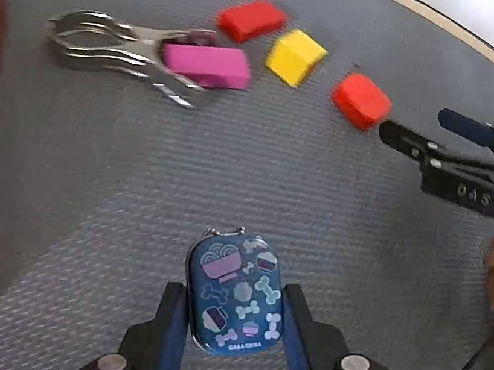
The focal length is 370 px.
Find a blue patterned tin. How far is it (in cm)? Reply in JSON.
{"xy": [236, 301], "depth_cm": 10.6}
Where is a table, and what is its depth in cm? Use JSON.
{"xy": [117, 170], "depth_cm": 20.7}
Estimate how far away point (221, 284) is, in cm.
10.7
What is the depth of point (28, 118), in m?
0.200
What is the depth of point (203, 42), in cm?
25.5
